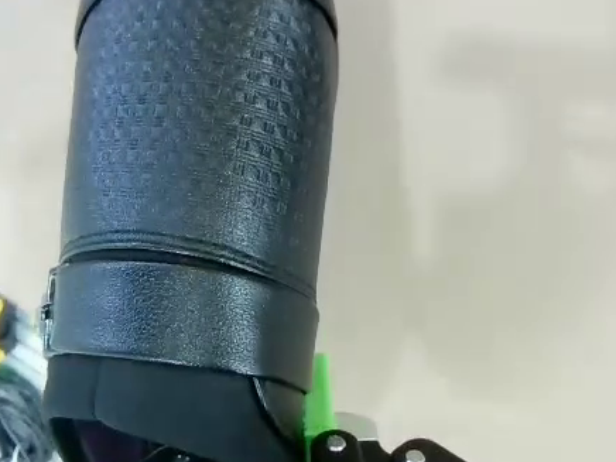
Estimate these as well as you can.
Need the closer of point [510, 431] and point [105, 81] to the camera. point [105, 81]
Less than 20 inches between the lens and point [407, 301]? yes
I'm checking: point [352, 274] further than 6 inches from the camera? yes
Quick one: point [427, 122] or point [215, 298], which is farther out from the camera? point [427, 122]
